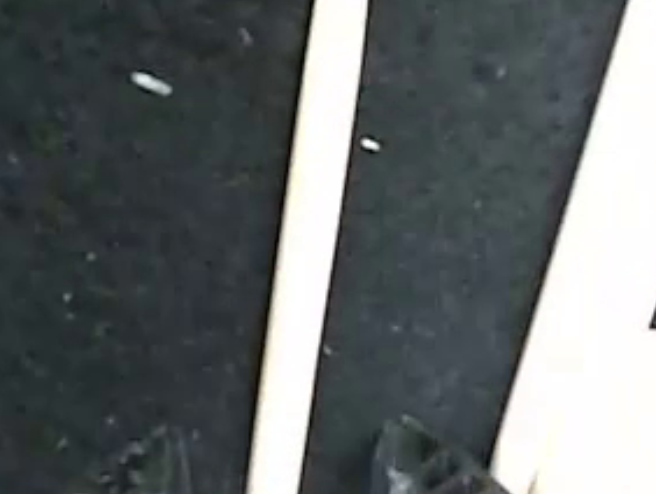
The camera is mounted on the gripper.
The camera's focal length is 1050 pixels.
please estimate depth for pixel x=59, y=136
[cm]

Looks like 11.3 cm.

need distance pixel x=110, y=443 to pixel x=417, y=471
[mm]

It's about 36 mm.

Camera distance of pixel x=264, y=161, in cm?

Estimated at 11.5 cm.

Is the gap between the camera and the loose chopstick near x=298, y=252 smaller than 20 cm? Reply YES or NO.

YES.

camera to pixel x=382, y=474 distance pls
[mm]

The depth is 115 mm.

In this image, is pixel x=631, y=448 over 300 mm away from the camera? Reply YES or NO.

NO.

